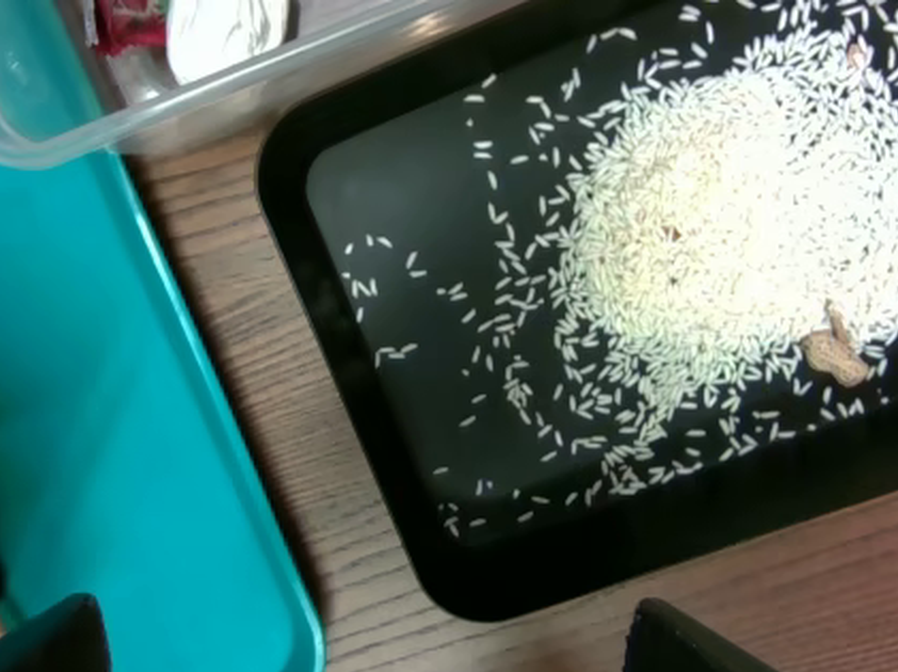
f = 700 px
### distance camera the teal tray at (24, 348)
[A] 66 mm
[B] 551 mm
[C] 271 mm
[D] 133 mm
[C] 271 mm

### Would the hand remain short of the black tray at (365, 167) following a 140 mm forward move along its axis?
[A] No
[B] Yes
[B] Yes

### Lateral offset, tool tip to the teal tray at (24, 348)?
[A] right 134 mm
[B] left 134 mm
[B] left 134 mm

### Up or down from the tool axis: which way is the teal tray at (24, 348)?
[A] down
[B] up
[A] down

